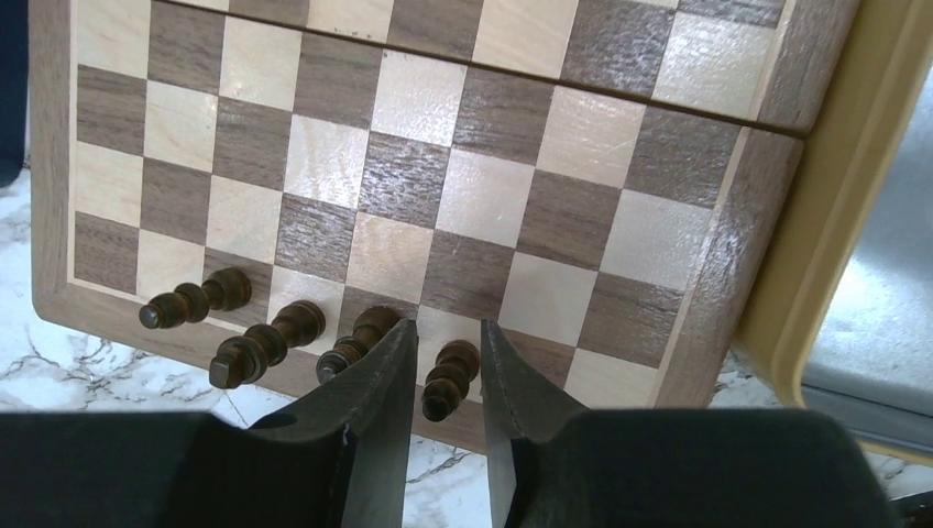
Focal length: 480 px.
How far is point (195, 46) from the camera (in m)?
0.177
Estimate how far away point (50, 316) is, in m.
0.213
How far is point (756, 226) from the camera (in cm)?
15.8
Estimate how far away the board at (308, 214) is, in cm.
18.8
